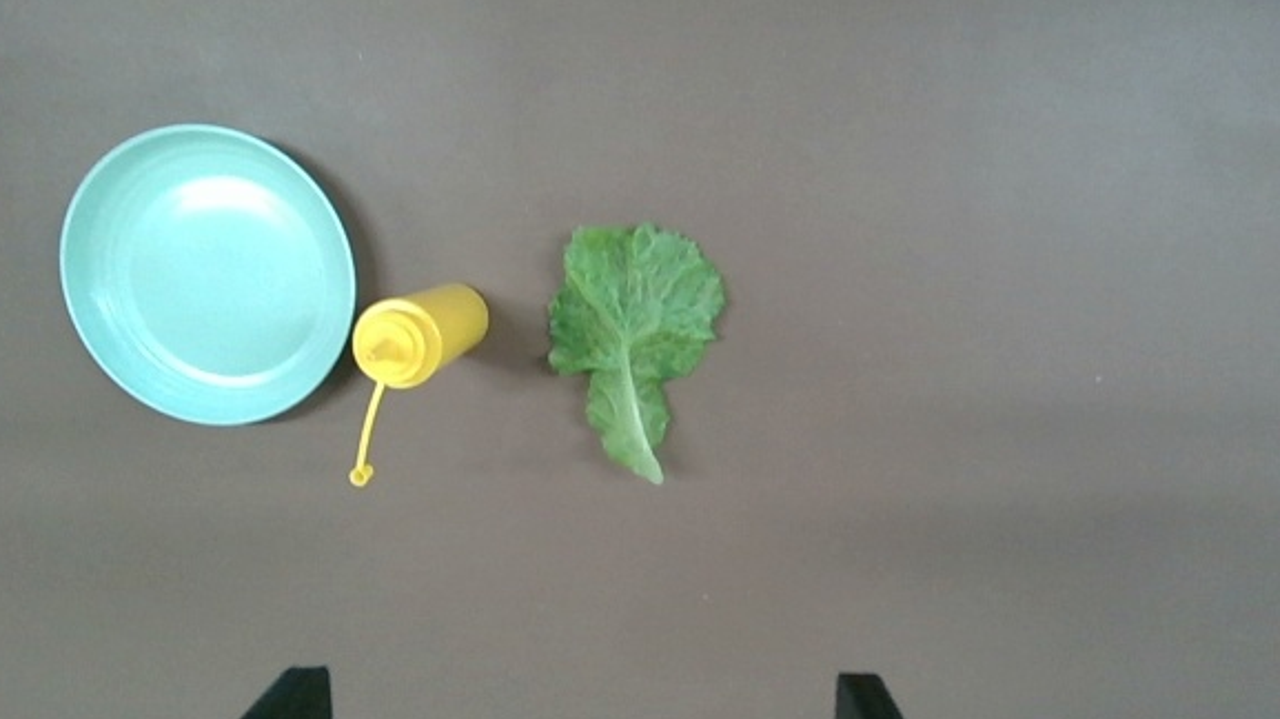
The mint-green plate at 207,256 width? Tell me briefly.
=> Around 7.7 in across.
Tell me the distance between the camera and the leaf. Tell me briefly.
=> Approximately 22.4 in.
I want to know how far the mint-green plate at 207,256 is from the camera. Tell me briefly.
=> Around 22.9 in.
